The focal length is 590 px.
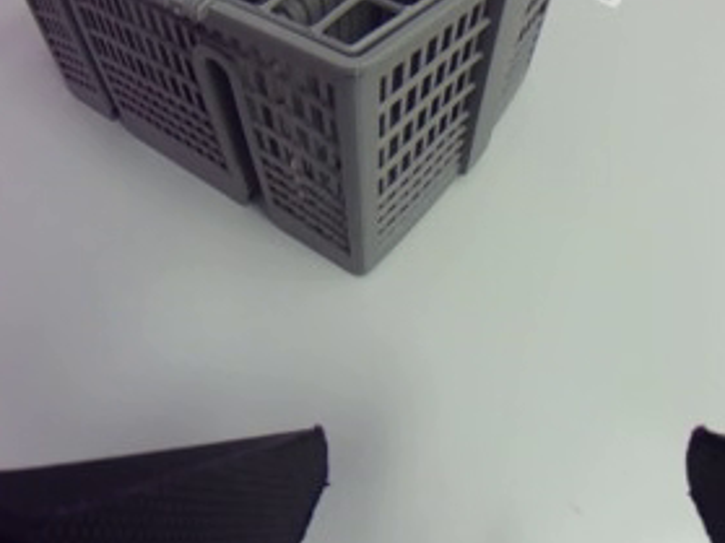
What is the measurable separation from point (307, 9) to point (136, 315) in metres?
0.15

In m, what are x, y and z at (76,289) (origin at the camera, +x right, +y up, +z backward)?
(-0.129, -0.007, -0.242)

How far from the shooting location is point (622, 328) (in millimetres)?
221

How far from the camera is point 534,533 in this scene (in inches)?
7.44

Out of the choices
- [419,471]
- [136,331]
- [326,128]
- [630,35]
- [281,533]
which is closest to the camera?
[281,533]

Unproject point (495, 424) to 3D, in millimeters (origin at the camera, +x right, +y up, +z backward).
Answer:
(47, -56, -208)

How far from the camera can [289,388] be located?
0.717ft

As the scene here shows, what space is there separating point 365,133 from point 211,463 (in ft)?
0.34

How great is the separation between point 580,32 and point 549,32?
0.065 ft

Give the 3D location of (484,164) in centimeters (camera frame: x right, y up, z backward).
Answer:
(5.4, 4.8, -25.9)

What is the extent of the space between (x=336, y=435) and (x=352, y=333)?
3.9 cm

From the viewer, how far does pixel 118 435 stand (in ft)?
0.70

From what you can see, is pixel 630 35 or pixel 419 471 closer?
pixel 419 471

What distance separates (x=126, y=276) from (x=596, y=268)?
201 mm

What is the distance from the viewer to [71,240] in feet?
0.83

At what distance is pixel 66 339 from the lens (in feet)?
0.76

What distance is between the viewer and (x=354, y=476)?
0.20 m

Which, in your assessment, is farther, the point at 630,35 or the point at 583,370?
the point at 630,35

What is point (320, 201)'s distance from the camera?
202 millimetres

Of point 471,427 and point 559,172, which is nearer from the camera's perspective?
point 471,427

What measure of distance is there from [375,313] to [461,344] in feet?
0.12

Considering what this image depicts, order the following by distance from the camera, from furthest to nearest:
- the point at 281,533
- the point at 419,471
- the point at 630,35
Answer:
the point at 630,35 → the point at 419,471 → the point at 281,533

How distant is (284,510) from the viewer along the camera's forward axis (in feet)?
0.30
